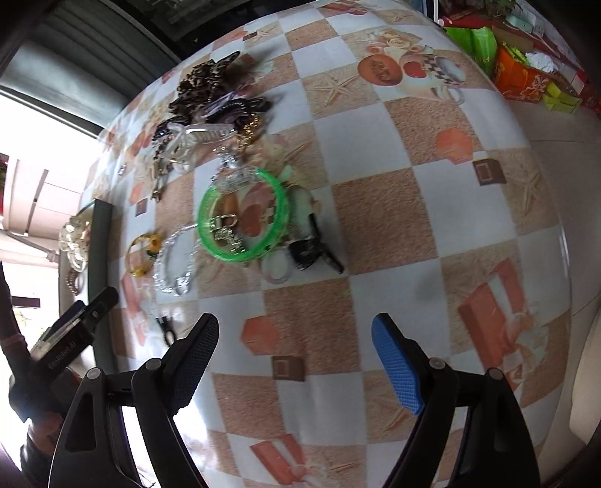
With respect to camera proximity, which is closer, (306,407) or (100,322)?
(306,407)

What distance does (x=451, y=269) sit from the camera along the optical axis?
0.124 metres

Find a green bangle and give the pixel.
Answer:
[243,214]

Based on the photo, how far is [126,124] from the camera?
12.55 inches

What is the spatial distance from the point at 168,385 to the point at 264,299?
0.357 ft

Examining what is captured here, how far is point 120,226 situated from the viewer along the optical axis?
25.6 cm

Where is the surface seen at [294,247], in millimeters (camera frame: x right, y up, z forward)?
(0, 5, 147)

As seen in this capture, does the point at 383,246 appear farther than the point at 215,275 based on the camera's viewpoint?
No

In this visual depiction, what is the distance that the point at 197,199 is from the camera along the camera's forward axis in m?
0.205

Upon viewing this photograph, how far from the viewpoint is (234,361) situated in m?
0.171

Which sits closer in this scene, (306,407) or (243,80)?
(306,407)

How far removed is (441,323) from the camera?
0.404 ft

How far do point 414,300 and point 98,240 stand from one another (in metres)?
0.383

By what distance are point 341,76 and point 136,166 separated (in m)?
0.296

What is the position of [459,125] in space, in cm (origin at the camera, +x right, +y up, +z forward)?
(12.7, 10.1, 12.3)

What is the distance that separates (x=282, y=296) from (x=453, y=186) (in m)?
0.146

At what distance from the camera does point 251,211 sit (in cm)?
18.2

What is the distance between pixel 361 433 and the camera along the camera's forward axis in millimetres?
129
